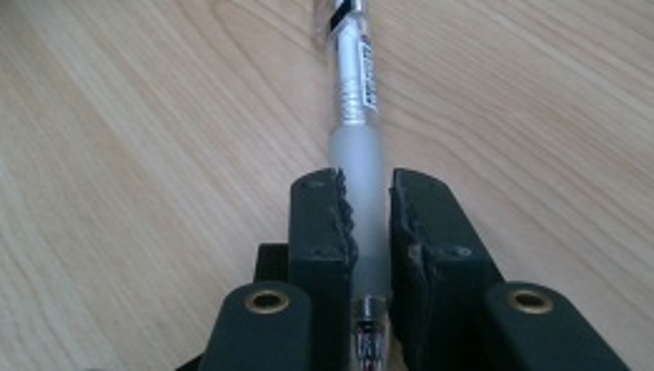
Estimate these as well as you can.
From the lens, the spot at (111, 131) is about 13.5 cm away.
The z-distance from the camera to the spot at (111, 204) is 12.4 cm.
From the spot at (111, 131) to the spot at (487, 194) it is 9.1 cm.
